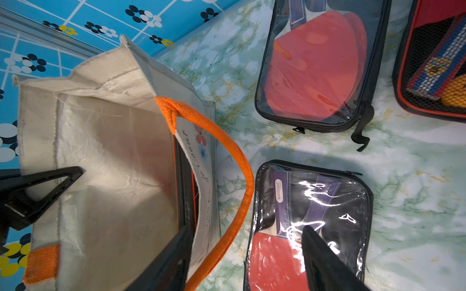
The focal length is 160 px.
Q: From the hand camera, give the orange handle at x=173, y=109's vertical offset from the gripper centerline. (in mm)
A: 45 up
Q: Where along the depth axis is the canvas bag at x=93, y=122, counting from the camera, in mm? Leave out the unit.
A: 249
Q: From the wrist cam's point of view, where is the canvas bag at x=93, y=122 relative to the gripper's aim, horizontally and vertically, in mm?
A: 228 to the left, 3 up
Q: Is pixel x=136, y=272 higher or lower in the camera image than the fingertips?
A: lower
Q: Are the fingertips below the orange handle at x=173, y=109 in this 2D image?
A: yes
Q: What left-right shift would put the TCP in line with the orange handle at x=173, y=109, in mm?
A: 65 to the left
